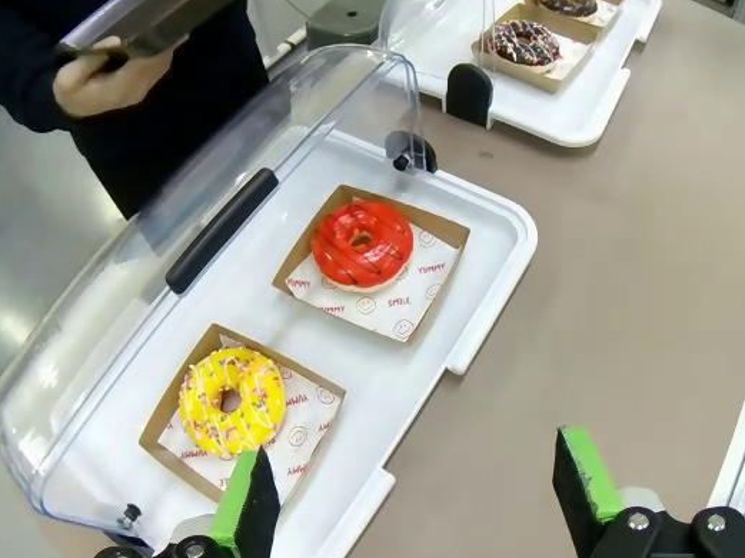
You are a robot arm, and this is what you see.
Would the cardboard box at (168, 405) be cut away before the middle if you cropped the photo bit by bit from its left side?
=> Yes.
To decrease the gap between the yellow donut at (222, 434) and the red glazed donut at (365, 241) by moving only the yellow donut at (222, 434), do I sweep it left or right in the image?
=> Right.
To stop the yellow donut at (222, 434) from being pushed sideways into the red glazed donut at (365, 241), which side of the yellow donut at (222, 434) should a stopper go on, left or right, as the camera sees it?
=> Right.
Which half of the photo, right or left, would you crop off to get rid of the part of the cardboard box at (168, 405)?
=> Left.
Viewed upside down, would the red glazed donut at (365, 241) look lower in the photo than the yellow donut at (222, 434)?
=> Yes.
